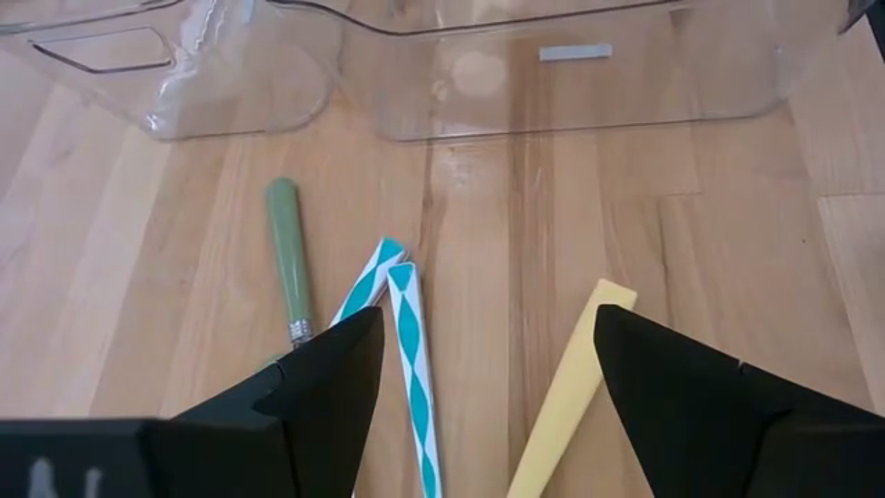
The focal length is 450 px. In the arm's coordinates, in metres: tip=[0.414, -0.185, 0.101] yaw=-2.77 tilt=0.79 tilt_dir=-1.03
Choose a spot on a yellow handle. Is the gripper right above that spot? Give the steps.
Yellow handle: pixel (570, 394)
Where the gripper would land: (508, 388)
Error right in the image ≈ 0.028 m
Error up in the image ≈ -0.003 m
Image right, in the arm's axes = (cos(yaw), sin(yaw)) = (cos(-2.77), sin(-2.77)) = (-0.932, -0.363)
Image up, in the arm's axes = (-sin(yaw), cos(yaw)) = (0.363, -0.932)
Move = error right × image right + error up × image up = 0.028 × (-0.932, -0.363) + (-0.003) × (0.363, -0.932) = (-0.027, -0.007) m
Target = tip + move = (0.414, -0.185) + (-0.027, -0.007) = (0.387, -0.192) m
Length of the move = √((-0.027)² + (-0.007)²) = 0.028 m
Lined up (within 0.02 m)? 0.028 ≥ 0.02, so no
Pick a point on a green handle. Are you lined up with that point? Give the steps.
Green handle: pixel (286, 256)
Where the gripper would land: (508, 388)
Error right in the image ≈ -0.119 m
Error up in the image ≈ 0.075 m
Image right, in the arm's axes = (cos(yaw), sin(yaw)) = (cos(-2.77), sin(-2.77)) = (-0.932, -0.363)
Image up, in the arm's axes = (-sin(yaw), cos(yaw)) = (0.363, -0.932)
Move = error right × image right + error up × image up = -0.119 × (-0.932, -0.363) + 0.075 × (0.363, -0.932) = (0.138, -0.027) m
Target = tip + move = (0.414, -0.185) + (0.138, -0.027) = (0.552, -0.212) m
Length of the move = √(0.138² + (-0.027)²) = 0.141 m
Lined up (within 0.02 m)? 0.141 ≥ 0.02, so no
